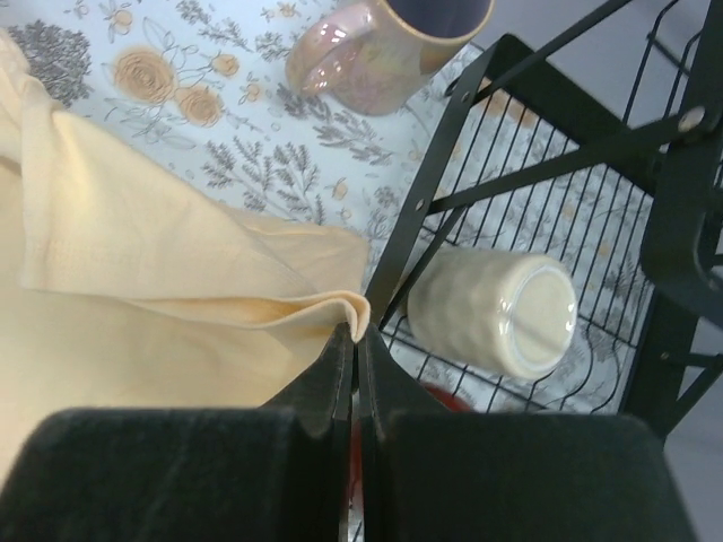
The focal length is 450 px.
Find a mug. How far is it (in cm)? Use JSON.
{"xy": [495, 311], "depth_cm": 26.8}
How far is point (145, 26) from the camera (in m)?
0.314
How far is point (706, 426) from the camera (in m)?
0.406
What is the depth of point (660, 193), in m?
0.148
